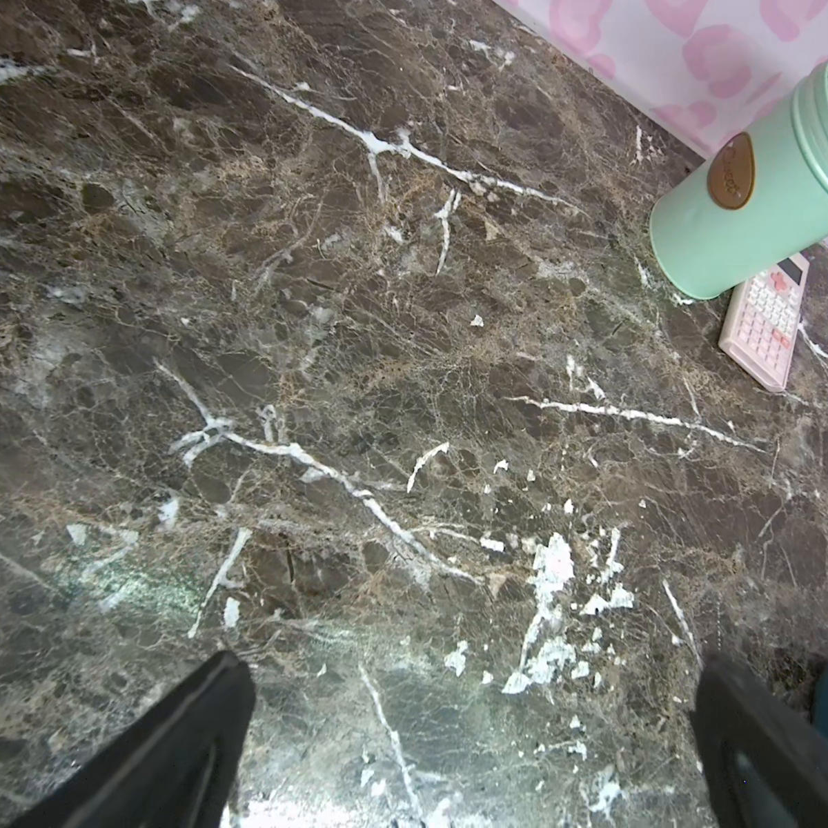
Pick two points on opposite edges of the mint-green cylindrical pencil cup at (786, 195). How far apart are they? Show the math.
Physical size ~ 9.5 cm
Edges: (746, 130), (815, 241)
Size in pixels = sqrt((815 - 746)**2 + (241 - 130)**2) = 131 px
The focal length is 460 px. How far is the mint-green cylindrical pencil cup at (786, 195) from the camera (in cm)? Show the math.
Depth = focal length * physical size / size in pixels = 460 * 9.5 / 131 = 33.4 cm
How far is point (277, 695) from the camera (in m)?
0.25
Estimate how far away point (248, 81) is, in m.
0.31
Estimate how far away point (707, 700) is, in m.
0.09
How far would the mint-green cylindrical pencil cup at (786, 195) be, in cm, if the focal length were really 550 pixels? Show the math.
Depth = focal length * physical size / size in pixels = 550 * 9.5 / 131 = 39.9 cm
